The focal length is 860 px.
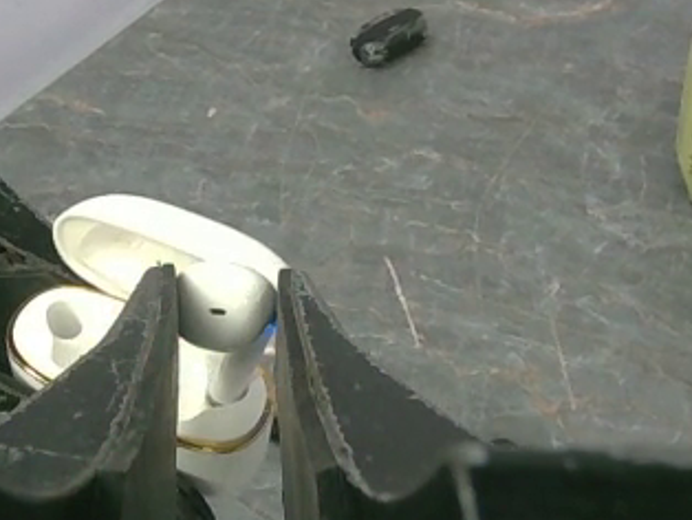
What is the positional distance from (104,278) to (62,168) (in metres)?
0.502

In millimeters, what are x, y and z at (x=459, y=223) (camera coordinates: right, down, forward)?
(72, -24, 566)

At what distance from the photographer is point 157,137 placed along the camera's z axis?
648mm

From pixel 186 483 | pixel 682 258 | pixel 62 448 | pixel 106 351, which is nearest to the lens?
pixel 62 448

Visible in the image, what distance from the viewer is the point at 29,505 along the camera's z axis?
42 millimetres

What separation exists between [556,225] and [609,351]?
9.3 cm

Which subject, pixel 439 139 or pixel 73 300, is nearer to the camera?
pixel 73 300

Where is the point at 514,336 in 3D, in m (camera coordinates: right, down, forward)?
(0.094, 0.042, 0.511)

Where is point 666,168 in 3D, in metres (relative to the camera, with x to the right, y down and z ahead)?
(0.206, -0.060, 0.579)

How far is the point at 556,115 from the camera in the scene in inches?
24.35

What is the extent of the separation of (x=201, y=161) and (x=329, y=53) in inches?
5.79

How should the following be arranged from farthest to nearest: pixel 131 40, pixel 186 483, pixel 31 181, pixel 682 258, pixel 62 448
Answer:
pixel 131 40 > pixel 31 181 > pixel 682 258 > pixel 186 483 > pixel 62 448

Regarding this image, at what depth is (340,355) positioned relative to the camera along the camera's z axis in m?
0.106

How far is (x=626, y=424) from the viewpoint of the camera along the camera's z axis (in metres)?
0.472

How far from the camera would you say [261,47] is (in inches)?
27.75

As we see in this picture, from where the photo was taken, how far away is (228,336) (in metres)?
0.142

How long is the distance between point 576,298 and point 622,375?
5.4 centimetres

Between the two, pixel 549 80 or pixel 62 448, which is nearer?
pixel 62 448

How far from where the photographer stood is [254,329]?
0.469 ft

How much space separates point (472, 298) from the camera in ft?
1.737

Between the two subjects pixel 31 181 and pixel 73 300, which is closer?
pixel 73 300

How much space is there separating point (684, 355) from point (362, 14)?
1.248 ft

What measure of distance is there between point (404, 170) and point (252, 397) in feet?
1.477
